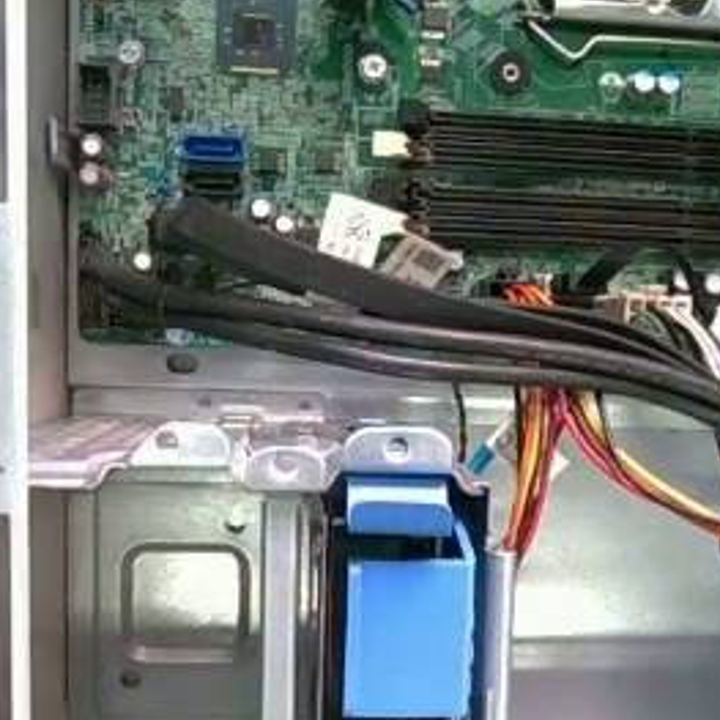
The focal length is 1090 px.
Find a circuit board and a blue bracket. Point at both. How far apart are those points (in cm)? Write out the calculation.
Circuit board: pixel (217, 34), depth: about 29.7 cm
Blue bracket: pixel (412, 603), depth: about 17.6 cm
Gap in the image plane: about 15.1 cm
Depth gap = 29.7 - 17.6 = 12.1 cm
Distance = sqrt(gap in the image plane^2 + depth gap^2) = sqrt(15.1^2 + 12.1^2) = 19.3 cm
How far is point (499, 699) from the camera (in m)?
0.193
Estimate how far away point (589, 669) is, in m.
0.348
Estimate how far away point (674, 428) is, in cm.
34.2
